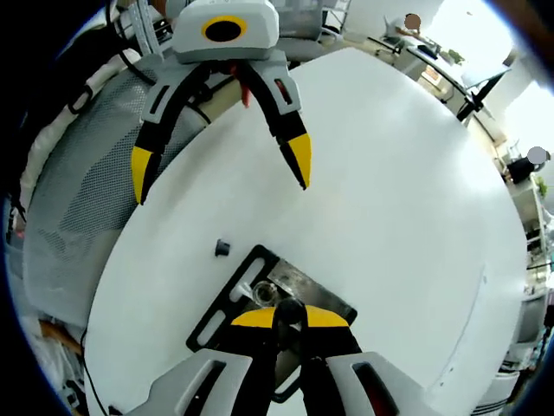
Input: In this picture, how far from the camera is point (384,126)?
[A] 6.6 cm
[B] 13.3 cm
[C] 26.7 cm
[D] 3.3 cm
Output: C
Input: What's the range from the camera to point (435,210)?
[A] 11.7 cm
[B] 23.0 cm
Output: B
Input: Guess how far point (132,246) is from the lens.
[A] 18.7 cm
[B] 32.4 cm
Output: A
Input: At what distance from the camera does point (279,217) appear?
[A] 21.0 cm
[B] 13.8 cm
Output: A
Input: Could you estimate how far point (263,144) is from the camera?
[A] 50.9 cm
[B] 23.6 cm
[C] 34.7 cm
[D] 16.1 cm
Output: B
Input: Measure how far point (279,217) and point (396,262) are from each other.
[A] 9.6 cm
[B] 16.2 cm
Output: B
Input: Measure the straight-line distance from point (263,144) to point (384,126).
[A] 55.8 cm
[B] 35.3 cm
[C] 88.4 cm
[D] 22.3 cm
Output: D
Input: camera to point (186,276) distance pls
[A] 4.0 cm
[B] 18.5 cm
[C] 11.1 cm
[D] 6.7 cm
Output: B
